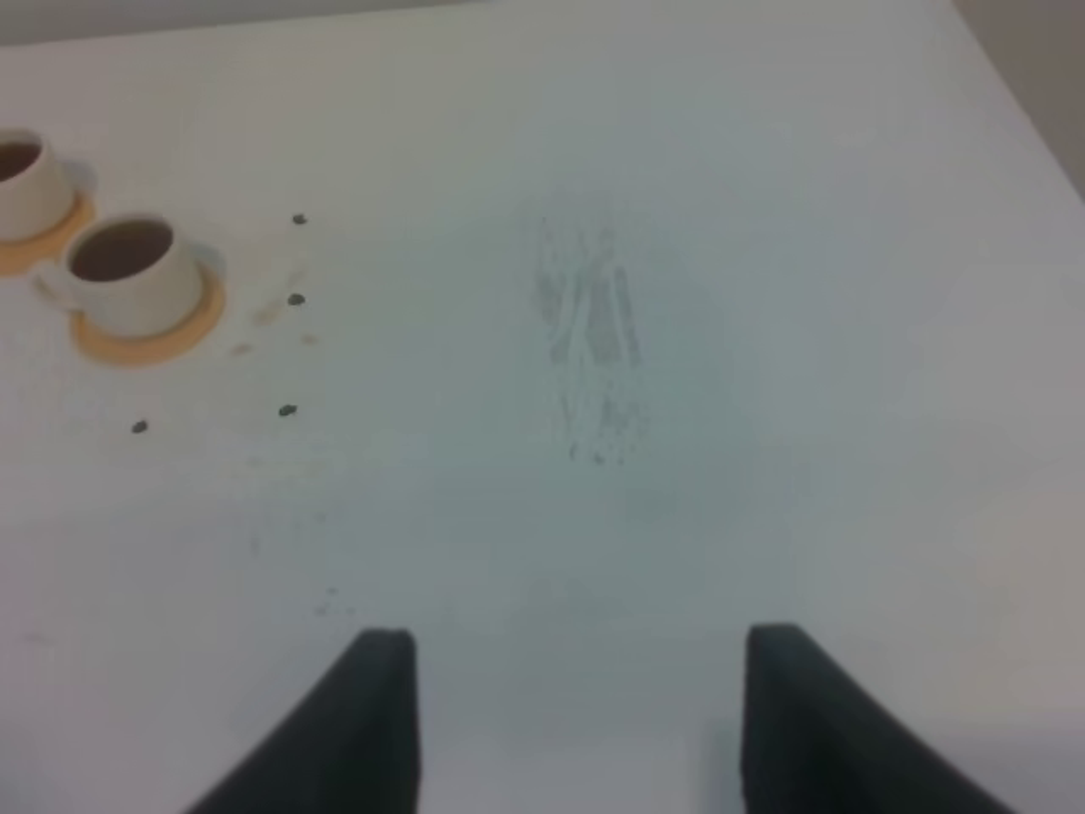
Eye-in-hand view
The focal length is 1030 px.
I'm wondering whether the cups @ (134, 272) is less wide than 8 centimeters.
Yes.
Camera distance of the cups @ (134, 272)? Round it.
About 51 centimeters.
